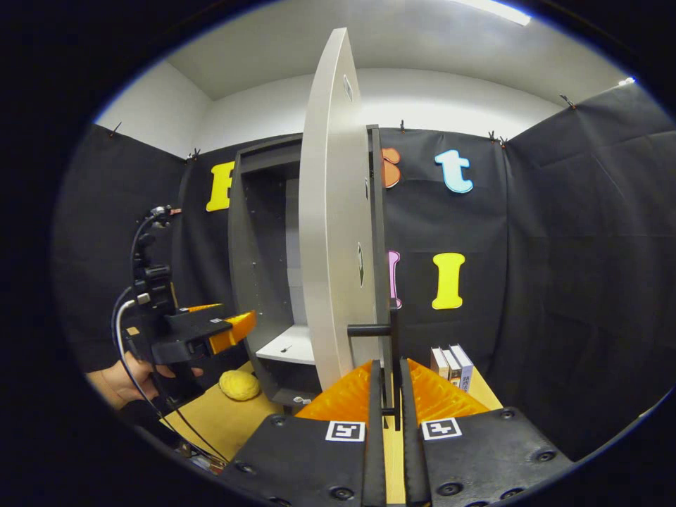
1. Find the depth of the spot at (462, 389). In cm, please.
Around 49.7 cm.
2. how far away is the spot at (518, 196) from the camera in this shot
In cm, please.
86.7 cm or so.
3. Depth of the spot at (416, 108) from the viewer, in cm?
110.0 cm, roughly.
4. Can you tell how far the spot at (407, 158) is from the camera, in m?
1.048 m or so.
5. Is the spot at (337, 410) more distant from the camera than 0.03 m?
yes
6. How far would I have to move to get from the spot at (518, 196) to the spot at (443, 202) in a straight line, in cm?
Around 43.4 cm.
